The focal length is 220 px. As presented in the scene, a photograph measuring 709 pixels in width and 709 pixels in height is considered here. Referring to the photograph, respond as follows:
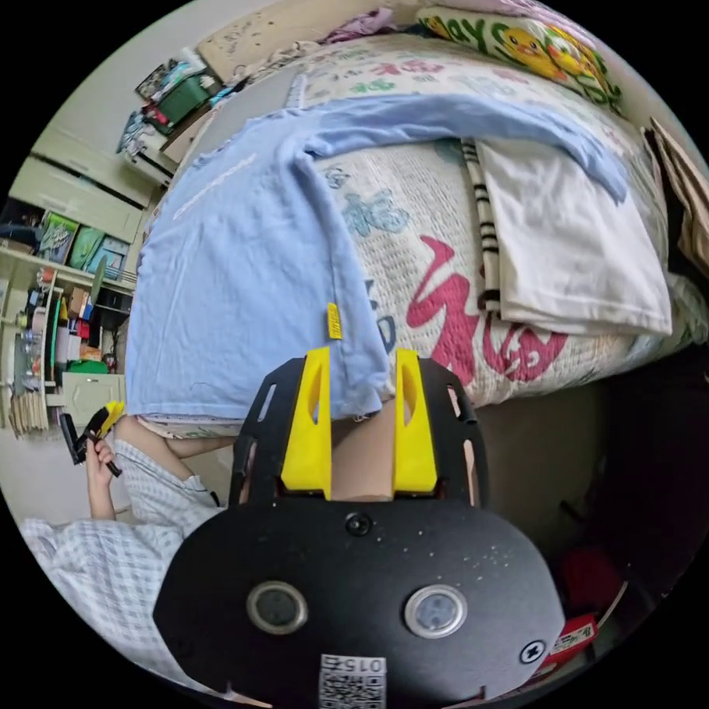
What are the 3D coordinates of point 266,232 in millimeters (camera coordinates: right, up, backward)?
(-133, 181, -286)

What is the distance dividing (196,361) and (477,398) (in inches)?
16.24

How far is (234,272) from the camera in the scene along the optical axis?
294 mm

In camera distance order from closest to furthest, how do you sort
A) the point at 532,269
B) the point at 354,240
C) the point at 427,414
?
1. the point at 427,414
2. the point at 532,269
3. the point at 354,240

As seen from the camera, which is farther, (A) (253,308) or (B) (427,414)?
(A) (253,308)

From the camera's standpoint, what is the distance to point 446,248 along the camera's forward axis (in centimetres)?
22.9

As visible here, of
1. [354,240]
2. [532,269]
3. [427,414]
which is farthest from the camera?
[354,240]

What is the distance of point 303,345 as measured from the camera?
0.827ft

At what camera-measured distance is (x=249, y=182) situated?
314 mm

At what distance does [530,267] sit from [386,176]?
23.0 cm

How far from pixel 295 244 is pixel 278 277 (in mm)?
51

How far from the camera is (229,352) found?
11.10 inches

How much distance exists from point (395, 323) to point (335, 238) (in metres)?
0.132

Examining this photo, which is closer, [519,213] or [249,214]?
[519,213]

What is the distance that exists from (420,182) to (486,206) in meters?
0.097

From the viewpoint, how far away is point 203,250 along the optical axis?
12.92 inches

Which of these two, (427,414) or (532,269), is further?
(532,269)

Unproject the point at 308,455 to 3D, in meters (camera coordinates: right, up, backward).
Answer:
(-0.015, -0.033, -0.067)

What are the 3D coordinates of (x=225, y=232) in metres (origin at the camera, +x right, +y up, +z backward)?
(-0.227, 0.211, -0.313)

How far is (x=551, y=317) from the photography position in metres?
0.169

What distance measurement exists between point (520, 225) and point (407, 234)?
0.455 ft

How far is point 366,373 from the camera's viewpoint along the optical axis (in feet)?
0.767

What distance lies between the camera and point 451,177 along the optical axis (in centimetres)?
22.8
